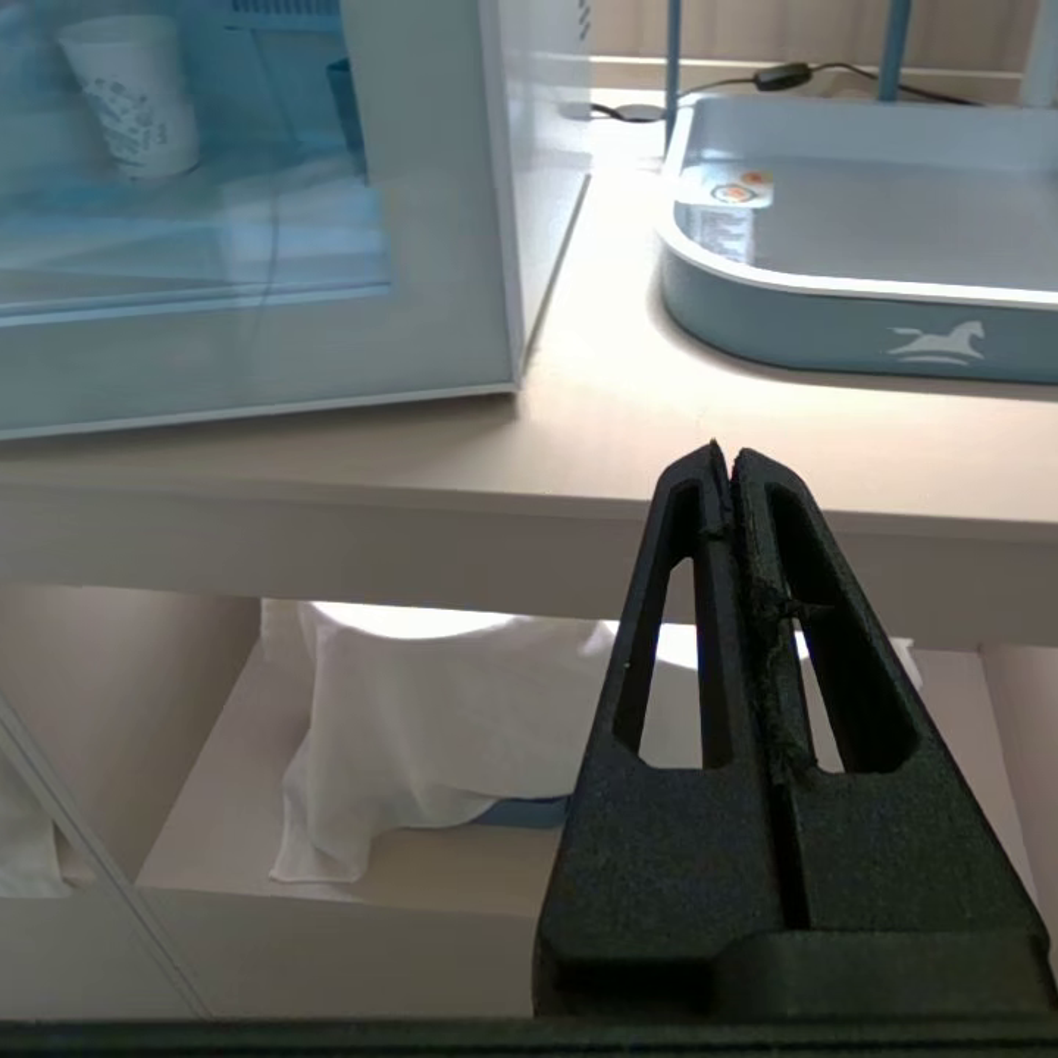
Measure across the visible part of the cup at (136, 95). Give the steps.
Real size ~ 6.0 cm
Edges: (90, 105), (185, 86)
Apparent size = sqrt((185 - 90)**2 + (105 - 86)**2) = 97 px
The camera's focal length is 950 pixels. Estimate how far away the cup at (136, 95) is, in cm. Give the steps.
Distance from the camera = focal length * real size / apparent size = 950 * 6.0 / 97 = 58.8 cm
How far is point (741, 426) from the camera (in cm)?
53.5
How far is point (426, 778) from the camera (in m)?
0.828
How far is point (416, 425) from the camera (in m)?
0.531
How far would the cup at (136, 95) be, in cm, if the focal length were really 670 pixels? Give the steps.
Distance from the camera = focal length * real size / apparent size = 670 * 6.0 / 97 = 41.4 cm
